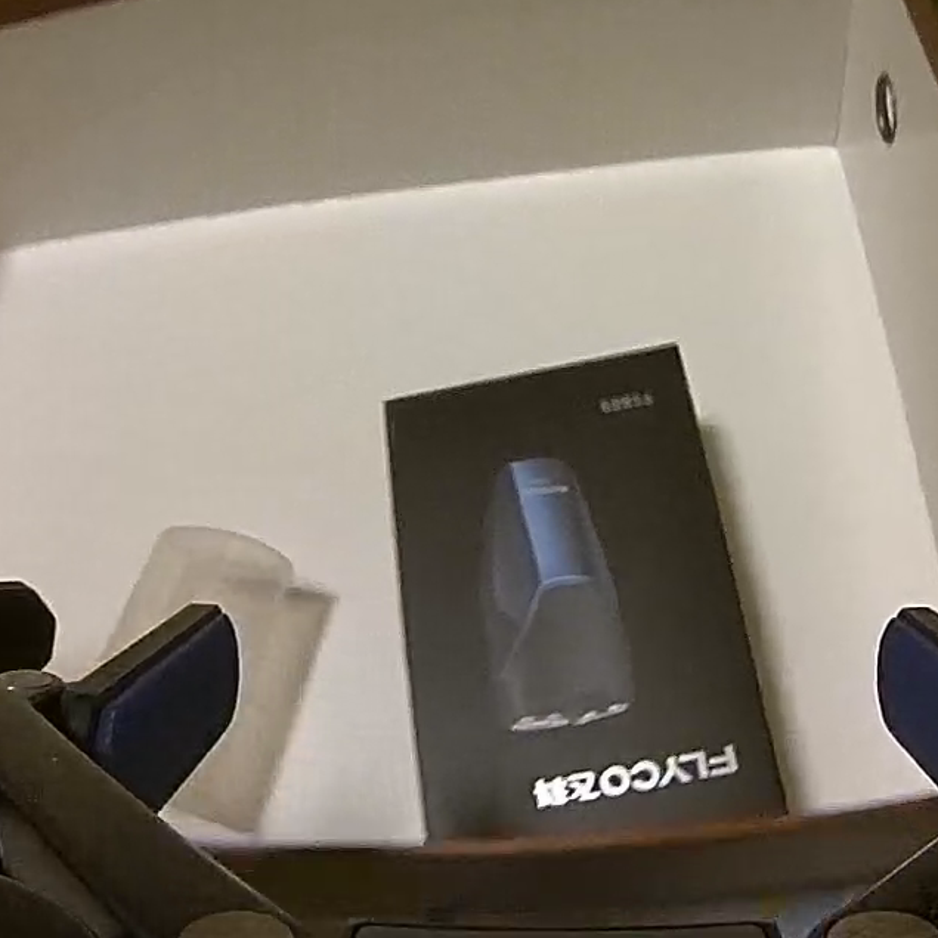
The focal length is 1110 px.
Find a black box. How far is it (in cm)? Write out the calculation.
Pixel: (581, 671)
Edges: (406, 641), (733, 577)
Size in the image = √((733 - 406)² + (641 - 577)²) = 333 px
Physical size ≈ 7.7 cm
Depth = focal length · physical size / size in the image = 1110 · 7.7 / 333 = 25.7 cm
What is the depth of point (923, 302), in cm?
28.6
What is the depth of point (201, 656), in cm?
11.6
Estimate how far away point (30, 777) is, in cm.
7.3
